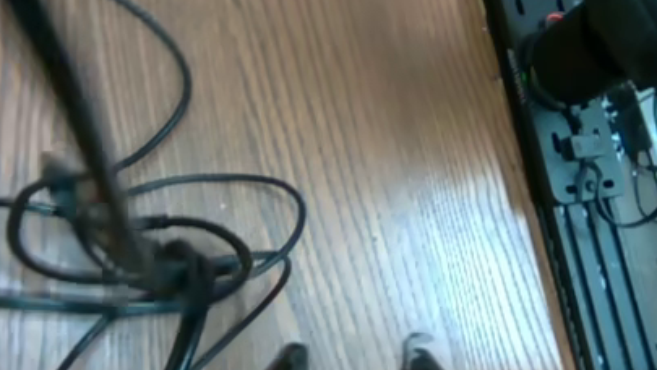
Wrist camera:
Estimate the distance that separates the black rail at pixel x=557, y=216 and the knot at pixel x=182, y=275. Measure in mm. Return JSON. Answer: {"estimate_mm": 258}
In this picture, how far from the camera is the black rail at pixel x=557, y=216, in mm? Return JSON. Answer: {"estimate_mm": 371}
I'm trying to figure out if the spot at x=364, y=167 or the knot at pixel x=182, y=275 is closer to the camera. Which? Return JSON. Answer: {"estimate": "knot at pixel x=182, y=275"}
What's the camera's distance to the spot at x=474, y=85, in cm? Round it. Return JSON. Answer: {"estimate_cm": 40}
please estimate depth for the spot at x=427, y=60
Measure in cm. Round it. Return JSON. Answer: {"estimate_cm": 39}
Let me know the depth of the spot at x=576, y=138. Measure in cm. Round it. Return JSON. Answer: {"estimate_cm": 37}
